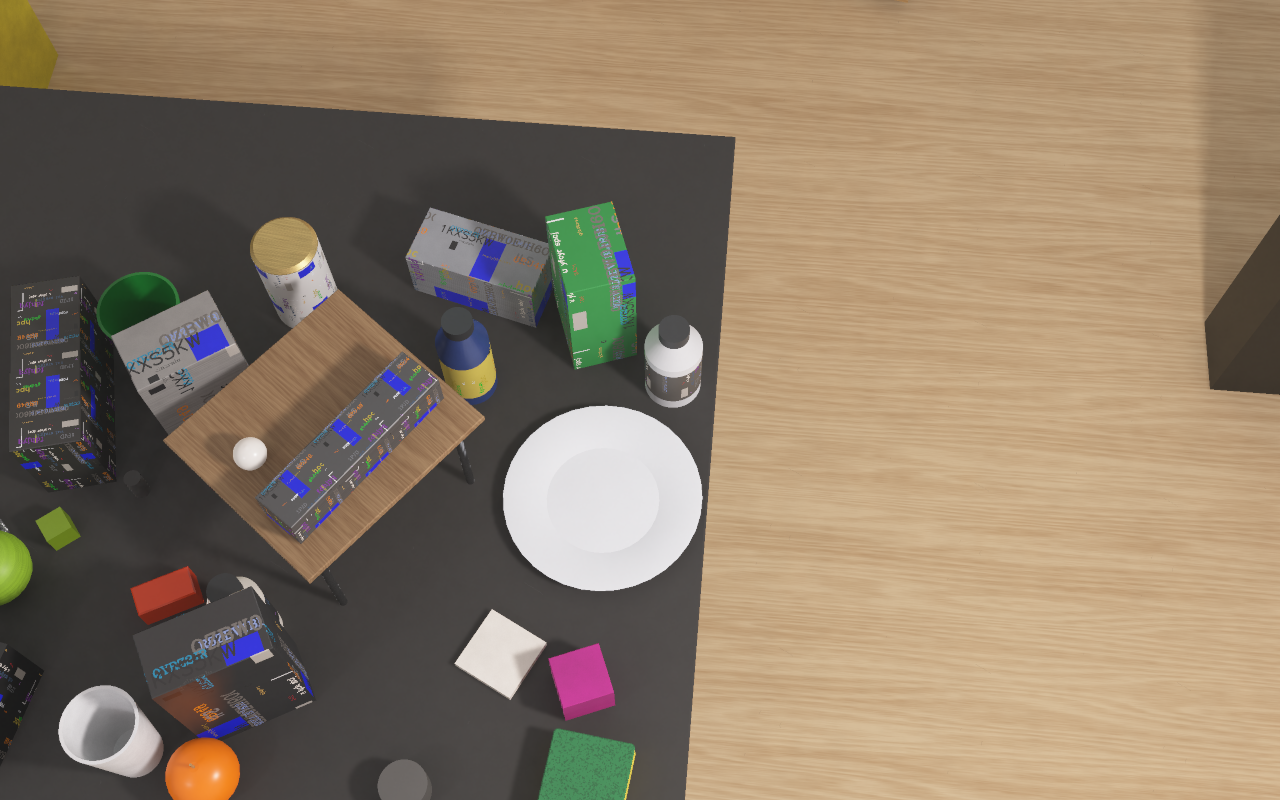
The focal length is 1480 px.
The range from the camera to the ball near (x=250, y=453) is 1.28 m.
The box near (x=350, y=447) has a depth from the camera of 1.27 m.
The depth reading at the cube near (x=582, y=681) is 1.32 m.
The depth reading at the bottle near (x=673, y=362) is 1.41 m.
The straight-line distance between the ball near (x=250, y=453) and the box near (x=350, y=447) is 0.09 m.
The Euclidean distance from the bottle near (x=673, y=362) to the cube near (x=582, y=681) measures 0.31 m.
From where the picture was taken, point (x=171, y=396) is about 1.35 m away.
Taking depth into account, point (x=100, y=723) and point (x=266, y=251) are 0.46 m apart.
